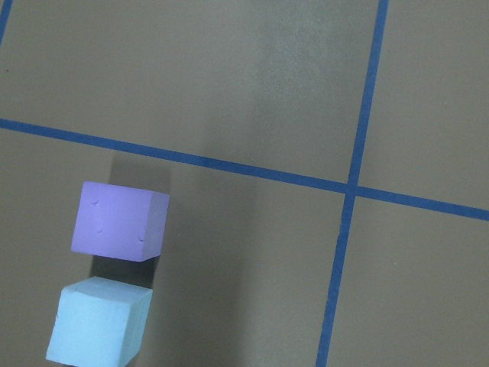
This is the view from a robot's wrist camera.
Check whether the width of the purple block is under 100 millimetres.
yes

